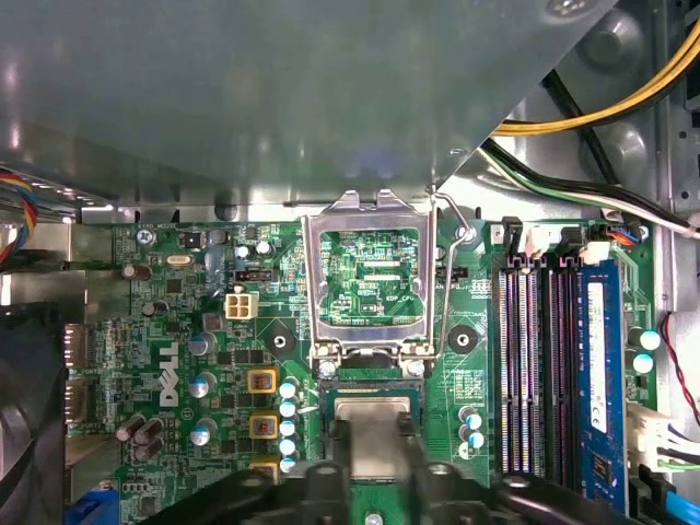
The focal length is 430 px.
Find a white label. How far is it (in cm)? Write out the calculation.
Location: (596, 316)
Endpoints: (595, 282), (599, 430)
Span in the image = √((599 − 595)² + (430 − 282)²) = 148 px
Physical span ≈ 5.4 cm
Depth = focal length × physical span ÷ span in the image = 430 × 5.4 ÷ 148 = 15.7 cm
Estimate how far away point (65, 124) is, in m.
0.090
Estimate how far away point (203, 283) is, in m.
0.180
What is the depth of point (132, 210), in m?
0.188
